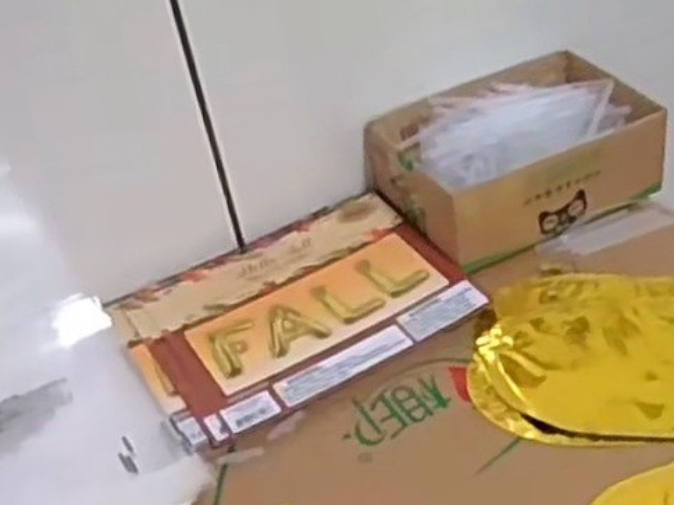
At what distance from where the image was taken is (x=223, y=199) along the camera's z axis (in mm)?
706

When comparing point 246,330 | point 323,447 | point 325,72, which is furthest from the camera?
point 325,72

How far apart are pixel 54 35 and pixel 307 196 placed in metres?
0.238

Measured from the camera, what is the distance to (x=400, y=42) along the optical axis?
0.738 metres

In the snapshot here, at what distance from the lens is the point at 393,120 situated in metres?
0.735

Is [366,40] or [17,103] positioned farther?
[366,40]

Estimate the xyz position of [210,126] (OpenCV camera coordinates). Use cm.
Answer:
(-8.6, -8.6, 67.5)

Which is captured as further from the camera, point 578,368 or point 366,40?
point 366,40

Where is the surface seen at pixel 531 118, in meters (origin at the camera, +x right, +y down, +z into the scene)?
(0.141, -0.097, 0.691)

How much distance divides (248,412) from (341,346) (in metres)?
0.077

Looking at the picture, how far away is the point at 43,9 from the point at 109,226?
5.89 inches

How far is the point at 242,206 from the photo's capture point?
2.369 feet

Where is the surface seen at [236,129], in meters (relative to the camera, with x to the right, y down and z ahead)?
(-0.070, -0.086, 0.690)

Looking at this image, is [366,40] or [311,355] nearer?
[311,355]

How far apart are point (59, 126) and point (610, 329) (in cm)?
36.8

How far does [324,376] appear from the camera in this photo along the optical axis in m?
0.608

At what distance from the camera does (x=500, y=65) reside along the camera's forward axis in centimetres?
77.7

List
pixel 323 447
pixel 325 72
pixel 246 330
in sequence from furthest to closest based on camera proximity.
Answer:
1. pixel 325 72
2. pixel 246 330
3. pixel 323 447

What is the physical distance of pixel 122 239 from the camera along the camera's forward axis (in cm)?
67.0

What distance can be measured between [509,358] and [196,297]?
0.227m

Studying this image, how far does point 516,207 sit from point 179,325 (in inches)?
9.66

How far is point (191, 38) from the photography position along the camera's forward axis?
0.637 meters

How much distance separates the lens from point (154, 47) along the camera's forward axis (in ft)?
2.057
